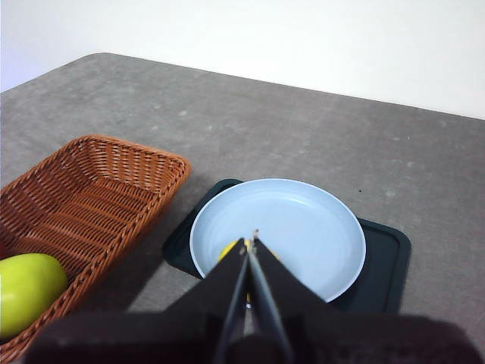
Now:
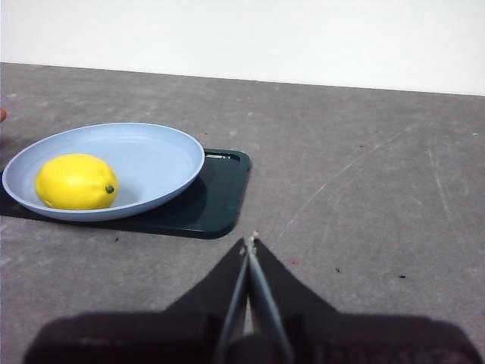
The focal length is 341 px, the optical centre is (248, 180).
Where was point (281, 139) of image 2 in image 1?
[447, 214]
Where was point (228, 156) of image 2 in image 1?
[386, 235]
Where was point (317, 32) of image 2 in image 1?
out of view
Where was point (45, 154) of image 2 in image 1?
[219, 211]
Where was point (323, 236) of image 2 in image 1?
out of view
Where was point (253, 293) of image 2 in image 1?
on the gripper
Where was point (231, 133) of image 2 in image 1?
[388, 195]
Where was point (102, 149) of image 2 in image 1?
[264, 206]
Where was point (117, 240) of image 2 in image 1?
hidden
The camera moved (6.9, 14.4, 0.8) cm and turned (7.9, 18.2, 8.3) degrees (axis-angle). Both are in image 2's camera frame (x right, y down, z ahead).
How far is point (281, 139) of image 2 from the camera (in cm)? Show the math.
Match in image 1: (447, 214)
Lens distortion: small
Corrected for the turn = (447, 214) rotated by (-7.9, -18.2, -8.3) degrees = (329, 237)
Parallax in y = 237 − 139 = 98 px
Pixels from centre = 237 − 180 = 57 px
Depth = (focal length × move down − pixels from centre × move ahead) ÷ parallax = (341 × 14.4 − 57 × 0.8) ÷ 98 = (4910.4 − 45.6) ÷ 98 = 4864.8 ÷ 98 = 49.6 cm
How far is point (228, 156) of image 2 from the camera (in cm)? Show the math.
Match in image 1: (386, 235)
Lens distortion: small
Corrected for the turn = (386, 235) rotated by (-7.9, -18.2, -8.3) degrees = (282, 267)
Parallax in y = 267 − 156 = 111 px
Pixels from centre = 267 − 180 = 87 px
Depth = (focal length × move down − pixels from centre × move ahead) ÷ parallax = (341 × 14.4 − 87 × 0.8) ÷ 111 = (4910.4 − 69.6) ÷ 111 = 4840.8 ÷ 111 = 43.6 cm
